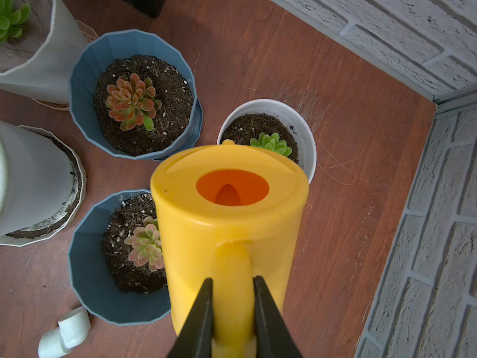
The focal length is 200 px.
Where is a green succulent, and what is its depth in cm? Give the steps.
Position in the image: (267, 142)
Endpoints: (258, 137), (291, 148)
Span in pixels = sqrt((291 - 258)**2 + (148 - 137)**2) = 35 px
Actual span ~ 4.6 cm
Distance = focal length * actual span / span in pixels = 200 * 4.6 / 35 = 26.3 cm
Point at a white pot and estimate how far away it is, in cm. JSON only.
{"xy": [271, 107], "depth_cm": 26.8}
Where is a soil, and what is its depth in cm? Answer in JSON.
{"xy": [137, 141], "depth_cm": 26.1}
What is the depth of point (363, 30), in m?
0.403
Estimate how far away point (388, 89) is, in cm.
42.6
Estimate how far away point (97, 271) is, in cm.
24.3
